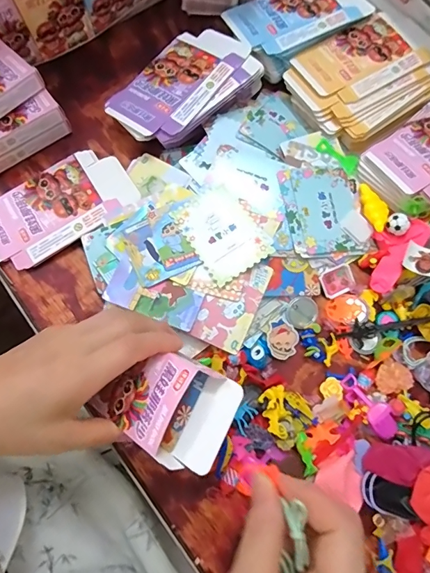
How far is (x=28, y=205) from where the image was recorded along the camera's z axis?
1.313 ft

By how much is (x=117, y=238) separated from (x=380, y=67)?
1.073 ft

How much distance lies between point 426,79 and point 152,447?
44.7 cm

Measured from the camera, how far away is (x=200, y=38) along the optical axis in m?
0.423

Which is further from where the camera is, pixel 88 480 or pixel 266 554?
pixel 88 480

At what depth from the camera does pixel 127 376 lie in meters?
0.311

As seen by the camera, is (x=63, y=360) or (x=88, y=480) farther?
(x=88, y=480)

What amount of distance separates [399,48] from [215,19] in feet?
0.710

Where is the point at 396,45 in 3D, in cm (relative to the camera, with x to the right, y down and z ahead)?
(19.5, -26.0, 41.6)

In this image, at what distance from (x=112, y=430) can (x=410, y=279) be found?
0.964 feet

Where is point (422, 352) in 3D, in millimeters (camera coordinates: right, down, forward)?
(192, 61, 373)

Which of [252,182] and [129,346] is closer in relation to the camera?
[129,346]

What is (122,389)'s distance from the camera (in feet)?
1.018

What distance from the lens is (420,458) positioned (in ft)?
1.125

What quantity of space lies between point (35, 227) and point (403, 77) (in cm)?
40.9

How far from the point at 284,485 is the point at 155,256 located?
0.725 feet

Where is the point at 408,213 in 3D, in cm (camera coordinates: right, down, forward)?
(18.9, -7.2, 38.8)

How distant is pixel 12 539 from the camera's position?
11.24 inches

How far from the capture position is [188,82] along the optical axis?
0.409m

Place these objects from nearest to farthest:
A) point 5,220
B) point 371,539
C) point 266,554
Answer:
1. point 266,554
2. point 371,539
3. point 5,220

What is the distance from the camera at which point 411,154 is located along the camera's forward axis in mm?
390

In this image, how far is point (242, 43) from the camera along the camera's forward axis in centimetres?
41.2

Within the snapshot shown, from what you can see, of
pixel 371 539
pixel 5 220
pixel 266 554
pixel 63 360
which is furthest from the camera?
pixel 5 220
